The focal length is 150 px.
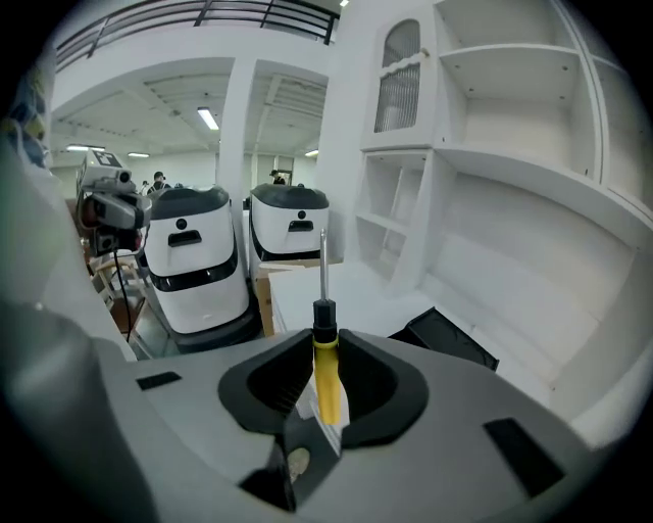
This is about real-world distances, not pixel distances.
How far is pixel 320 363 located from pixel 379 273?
634mm

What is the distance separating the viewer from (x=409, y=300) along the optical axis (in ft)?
1.742

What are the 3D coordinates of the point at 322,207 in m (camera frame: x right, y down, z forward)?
(-0.032, -0.329, 0.969)

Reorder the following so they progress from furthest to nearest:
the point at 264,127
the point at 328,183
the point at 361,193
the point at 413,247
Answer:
the point at 264,127, the point at 328,183, the point at 361,193, the point at 413,247

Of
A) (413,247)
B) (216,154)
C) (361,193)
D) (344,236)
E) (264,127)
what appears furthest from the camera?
(216,154)

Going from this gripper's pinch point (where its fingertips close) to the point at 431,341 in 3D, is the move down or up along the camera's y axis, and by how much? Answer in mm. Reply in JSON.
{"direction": "down", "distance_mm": 141}

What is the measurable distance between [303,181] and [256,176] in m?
1.365

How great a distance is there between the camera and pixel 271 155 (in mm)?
3793

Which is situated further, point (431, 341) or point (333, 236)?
point (333, 236)

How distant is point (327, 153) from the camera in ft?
4.154

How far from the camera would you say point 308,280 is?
22.75 inches

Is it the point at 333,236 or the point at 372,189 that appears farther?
the point at 333,236

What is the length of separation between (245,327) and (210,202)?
82.8 centimetres

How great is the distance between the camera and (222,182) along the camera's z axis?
3.748 ft

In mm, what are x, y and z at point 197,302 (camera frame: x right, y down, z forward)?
(-726, 246, 692)

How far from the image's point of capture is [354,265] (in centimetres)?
73.4

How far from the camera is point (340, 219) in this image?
1.180 m

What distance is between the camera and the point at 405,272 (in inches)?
19.45

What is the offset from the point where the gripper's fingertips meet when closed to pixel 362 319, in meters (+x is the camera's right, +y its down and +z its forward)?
(0.110, 0.126, 0.328)

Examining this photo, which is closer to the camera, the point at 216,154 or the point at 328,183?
the point at 328,183

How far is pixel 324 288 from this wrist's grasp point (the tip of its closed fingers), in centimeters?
3.2

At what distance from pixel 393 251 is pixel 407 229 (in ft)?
1.033

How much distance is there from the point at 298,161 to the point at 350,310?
460.1 centimetres

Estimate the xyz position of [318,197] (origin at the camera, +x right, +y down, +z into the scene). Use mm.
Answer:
(-58, -391, 947)

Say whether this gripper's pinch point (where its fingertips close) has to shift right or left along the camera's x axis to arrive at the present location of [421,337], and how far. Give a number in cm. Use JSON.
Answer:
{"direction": "right", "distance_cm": 22.7}

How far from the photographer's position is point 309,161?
4010 mm

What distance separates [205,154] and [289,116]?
3.061m
